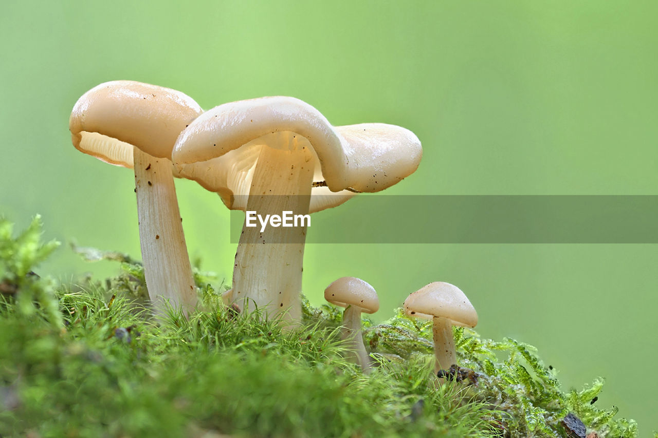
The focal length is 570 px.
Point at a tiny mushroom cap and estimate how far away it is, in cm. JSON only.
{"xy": [352, 314], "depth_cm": 14.2}
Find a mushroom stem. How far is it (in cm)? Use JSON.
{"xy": [279, 243], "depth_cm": 12.8}
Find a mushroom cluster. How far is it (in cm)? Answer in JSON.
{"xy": [260, 183], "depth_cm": 13.1}
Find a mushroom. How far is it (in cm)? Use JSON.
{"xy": [286, 179], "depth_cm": 13.0}
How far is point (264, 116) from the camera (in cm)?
10.1
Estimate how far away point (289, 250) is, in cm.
12.9
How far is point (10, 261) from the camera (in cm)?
7.8
